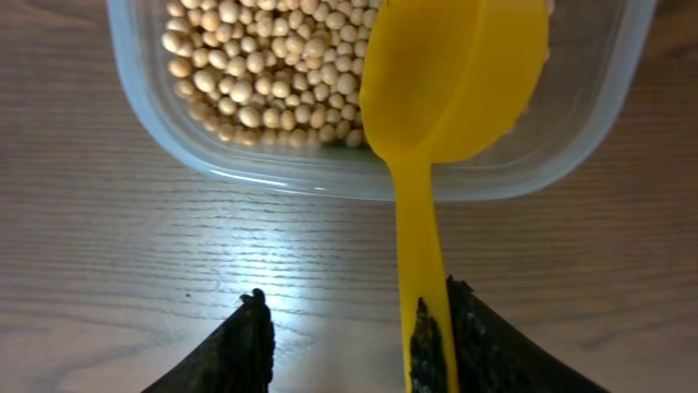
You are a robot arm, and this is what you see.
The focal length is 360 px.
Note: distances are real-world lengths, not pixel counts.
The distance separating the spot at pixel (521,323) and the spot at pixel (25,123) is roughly 0.31 m.
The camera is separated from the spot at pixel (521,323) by 0.23 m.
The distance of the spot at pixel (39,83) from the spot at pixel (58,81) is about 0.01 m.
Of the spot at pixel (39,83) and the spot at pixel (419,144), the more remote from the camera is the spot at pixel (39,83).
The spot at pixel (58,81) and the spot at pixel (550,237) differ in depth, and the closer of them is the spot at pixel (58,81).
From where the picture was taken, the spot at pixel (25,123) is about 0.18 m away.
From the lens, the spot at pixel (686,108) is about 0.19 m away.
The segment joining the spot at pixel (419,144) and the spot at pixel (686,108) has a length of 0.18 m.
